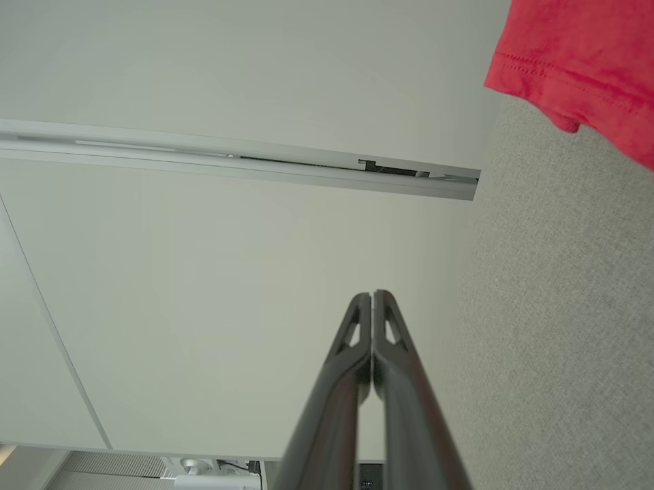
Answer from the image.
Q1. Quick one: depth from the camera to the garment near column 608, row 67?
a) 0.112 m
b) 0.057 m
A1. a) 0.112 m

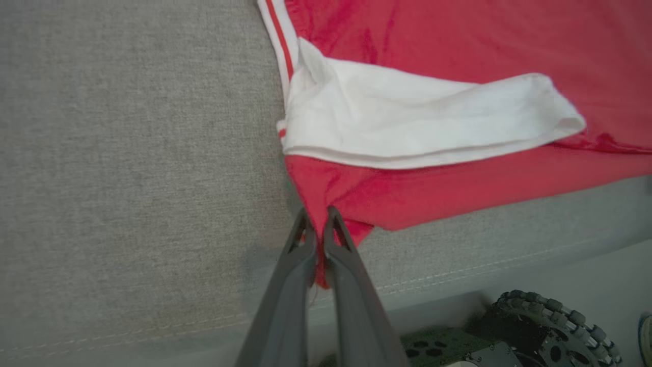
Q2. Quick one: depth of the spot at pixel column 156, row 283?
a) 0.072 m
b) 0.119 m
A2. b) 0.119 m

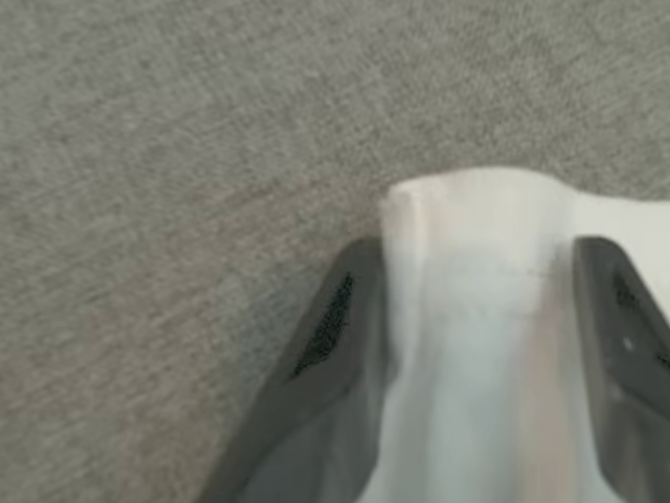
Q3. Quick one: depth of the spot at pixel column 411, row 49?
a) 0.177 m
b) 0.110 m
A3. b) 0.110 m

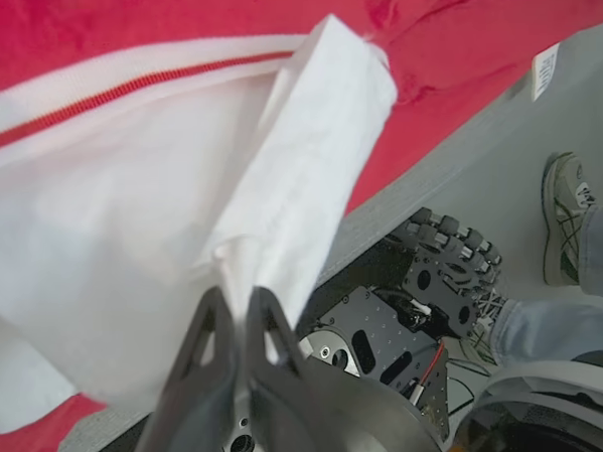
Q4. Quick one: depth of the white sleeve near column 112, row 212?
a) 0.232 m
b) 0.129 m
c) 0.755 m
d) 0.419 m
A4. b) 0.129 m

